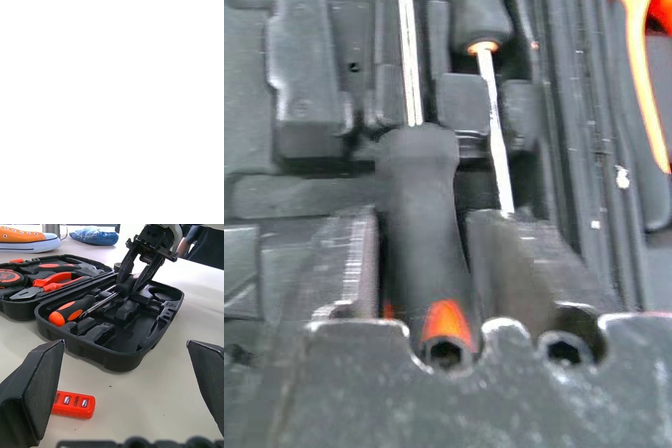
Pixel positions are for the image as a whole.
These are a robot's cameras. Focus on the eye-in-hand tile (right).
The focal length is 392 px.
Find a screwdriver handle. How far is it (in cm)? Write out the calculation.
Position in the image: (423, 240)
Edges: (387, 253), (462, 244)
Size in pixels = sqrt((462 - 387)^2 + (253 - 244)^2) = 76 px
Physical size ≈ 1.8 cm
Distance from the camera = focal length * physical size / size in pixels = 392 * 1.8 / 76 = 9.3 cm
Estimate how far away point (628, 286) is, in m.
0.116
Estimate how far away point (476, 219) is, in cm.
9.8
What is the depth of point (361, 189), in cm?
12.7
